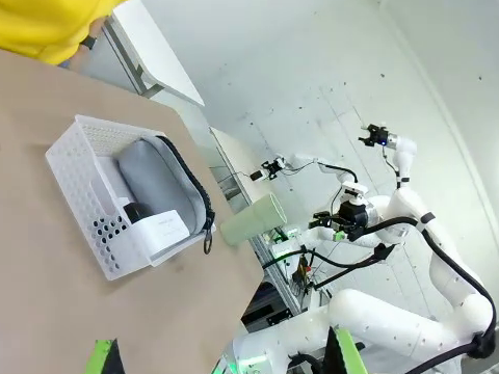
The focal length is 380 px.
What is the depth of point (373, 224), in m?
1.026
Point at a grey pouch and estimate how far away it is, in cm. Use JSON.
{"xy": [156, 174], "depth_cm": 62.4}
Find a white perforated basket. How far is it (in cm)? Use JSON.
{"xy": [84, 166], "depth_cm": 44.5}
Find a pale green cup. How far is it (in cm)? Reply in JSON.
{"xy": [264, 215], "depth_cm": 94.1}
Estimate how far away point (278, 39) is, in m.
3.249
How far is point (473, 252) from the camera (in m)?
2.885
